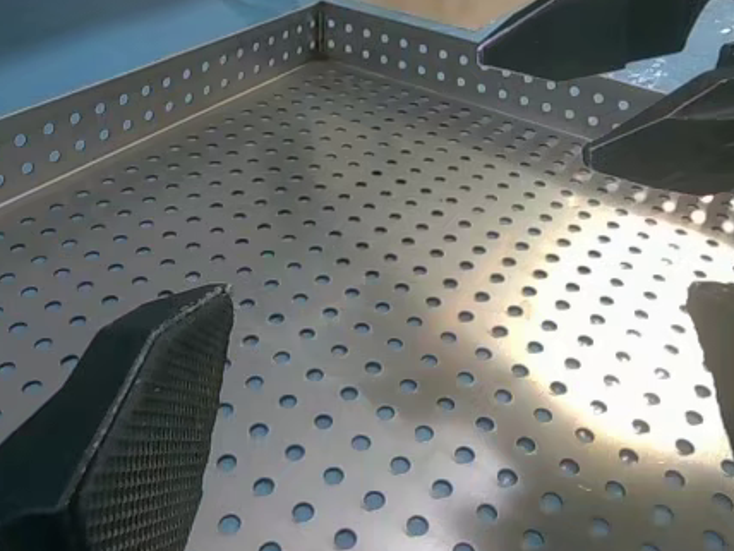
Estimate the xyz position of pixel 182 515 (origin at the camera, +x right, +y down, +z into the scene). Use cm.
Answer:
(-2.2, 2.9, 8.3)

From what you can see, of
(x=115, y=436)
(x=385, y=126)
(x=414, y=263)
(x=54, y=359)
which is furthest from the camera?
(x=385, y=126)

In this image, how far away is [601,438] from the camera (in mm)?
230

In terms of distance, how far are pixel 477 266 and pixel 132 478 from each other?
245mm

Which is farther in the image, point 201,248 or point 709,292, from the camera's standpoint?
point 201,248

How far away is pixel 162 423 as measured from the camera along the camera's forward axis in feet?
0.252

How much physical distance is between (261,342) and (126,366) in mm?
190

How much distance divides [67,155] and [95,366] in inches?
12.21

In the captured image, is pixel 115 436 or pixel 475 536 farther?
pixel 475 536

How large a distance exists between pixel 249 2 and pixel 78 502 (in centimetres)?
59.8

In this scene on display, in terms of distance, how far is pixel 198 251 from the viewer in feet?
1.010

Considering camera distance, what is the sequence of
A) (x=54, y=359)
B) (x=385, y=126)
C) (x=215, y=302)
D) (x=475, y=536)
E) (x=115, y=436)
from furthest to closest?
(x=385, y=126)
(x=54, y=359)
(x=475, y=536)
(x=215, y=302)
(x=115, y=436)

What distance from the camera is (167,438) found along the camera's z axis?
0.257 feet

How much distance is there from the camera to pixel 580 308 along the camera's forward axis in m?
0.283

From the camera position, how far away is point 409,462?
22.1 centimetres

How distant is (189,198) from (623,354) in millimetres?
219

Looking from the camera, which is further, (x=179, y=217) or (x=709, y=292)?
(x=179, y=217)

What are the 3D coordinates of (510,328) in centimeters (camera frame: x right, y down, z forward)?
(5.9, 2.1, 27.2)

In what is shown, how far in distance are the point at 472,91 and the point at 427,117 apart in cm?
4.0

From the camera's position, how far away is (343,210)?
0.335 m

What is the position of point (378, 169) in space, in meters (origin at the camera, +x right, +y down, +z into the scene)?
(0.007, -0.059, 0.367)

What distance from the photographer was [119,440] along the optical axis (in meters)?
0.067

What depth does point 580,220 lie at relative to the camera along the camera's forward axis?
0.335 meters
